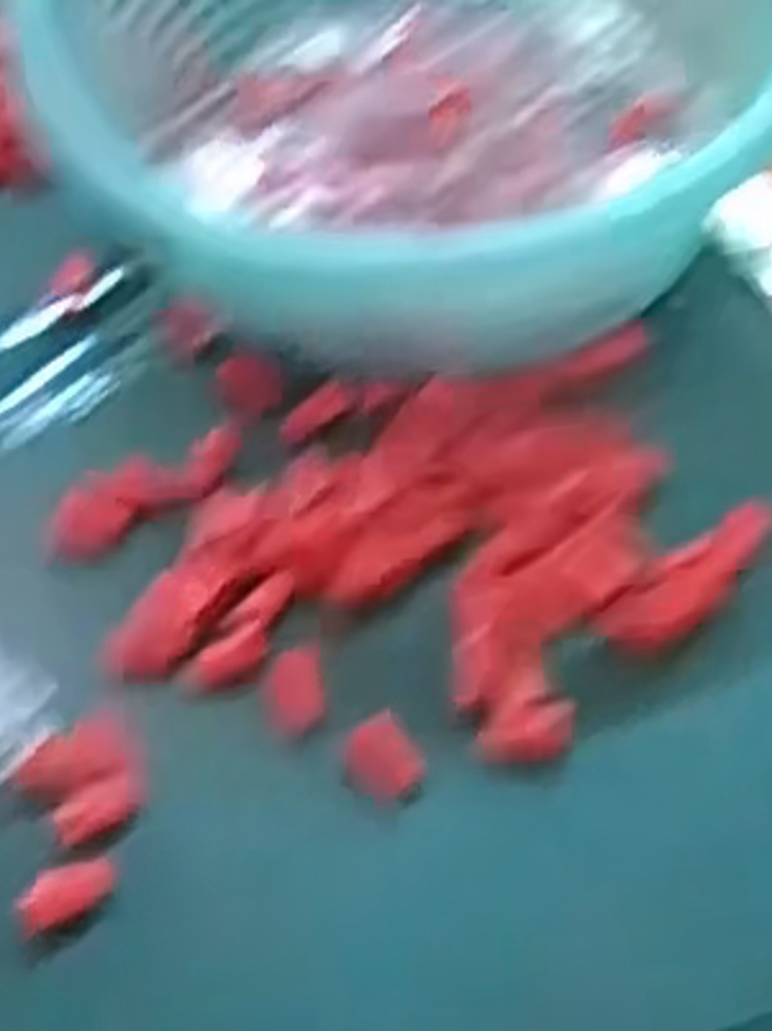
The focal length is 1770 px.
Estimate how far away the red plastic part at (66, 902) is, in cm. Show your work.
Endpoints: (17, 915), (116, 874)
Physical size ≈ 3.1 cm
Size in the image = √((116 - 17)² + (915 - 874)²) = 107 px
Depth = focal length × physical size / size in the image = 1770 × 3.1 / 107 = 51.3 cm
